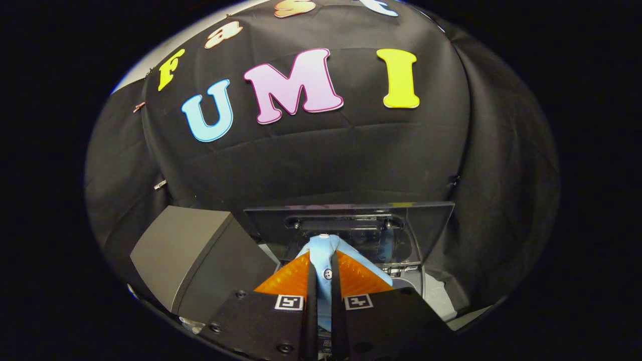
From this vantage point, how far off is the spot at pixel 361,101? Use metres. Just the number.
0.536

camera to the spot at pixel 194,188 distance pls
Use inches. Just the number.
32.5

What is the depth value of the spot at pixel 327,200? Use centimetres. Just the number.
85.7

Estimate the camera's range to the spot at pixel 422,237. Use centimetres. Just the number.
23.7

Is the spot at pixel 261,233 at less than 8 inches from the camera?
nope

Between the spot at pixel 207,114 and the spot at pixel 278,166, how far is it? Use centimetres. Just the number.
49.1

